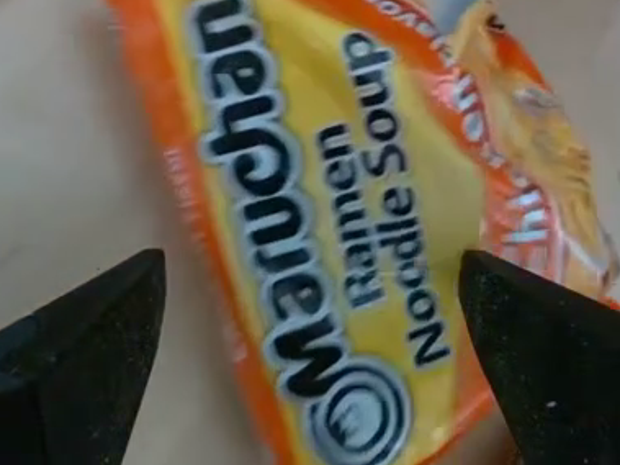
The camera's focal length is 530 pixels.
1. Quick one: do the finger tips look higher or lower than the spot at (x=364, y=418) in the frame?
higher
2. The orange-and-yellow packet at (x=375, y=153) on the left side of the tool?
no
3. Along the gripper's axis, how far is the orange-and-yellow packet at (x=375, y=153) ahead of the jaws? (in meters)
0.007 m
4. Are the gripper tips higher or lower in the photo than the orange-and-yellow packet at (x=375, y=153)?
lower
